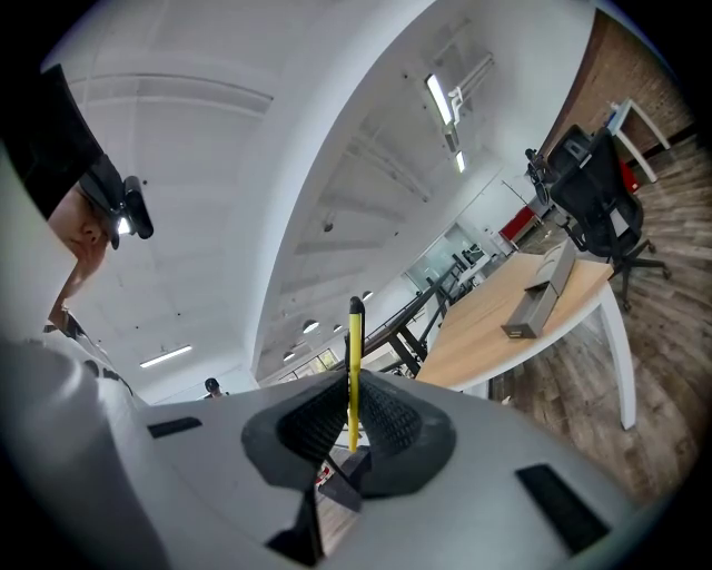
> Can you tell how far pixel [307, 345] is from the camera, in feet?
23.8 ft
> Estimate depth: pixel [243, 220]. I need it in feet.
6.6 ft
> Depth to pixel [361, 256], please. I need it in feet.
20.6 ft
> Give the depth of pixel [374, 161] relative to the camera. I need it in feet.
9.2 ft
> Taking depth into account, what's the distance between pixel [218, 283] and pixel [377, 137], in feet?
14.0 ft
